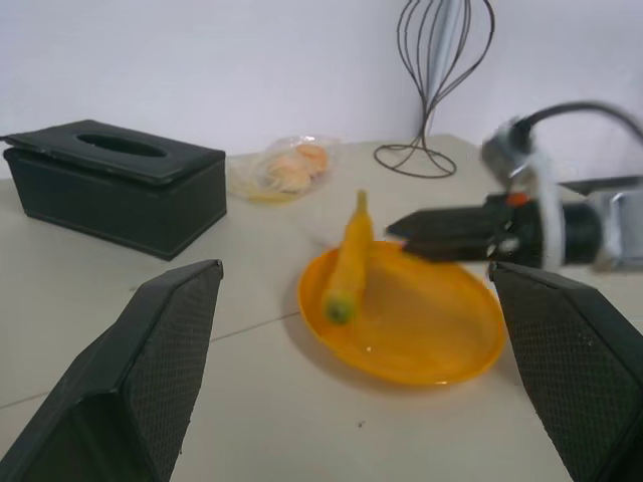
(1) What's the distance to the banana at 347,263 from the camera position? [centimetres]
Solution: Roughly 37.6 cm.
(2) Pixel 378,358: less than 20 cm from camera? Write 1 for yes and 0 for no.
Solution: 0
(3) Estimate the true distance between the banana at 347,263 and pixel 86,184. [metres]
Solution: Roughly 0.295 m.
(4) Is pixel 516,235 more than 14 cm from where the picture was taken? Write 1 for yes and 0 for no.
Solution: 1
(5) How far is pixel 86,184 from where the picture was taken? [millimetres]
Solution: Roughly 429 mm.
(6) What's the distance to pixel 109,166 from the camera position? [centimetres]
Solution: Roughly 41.1 cm.
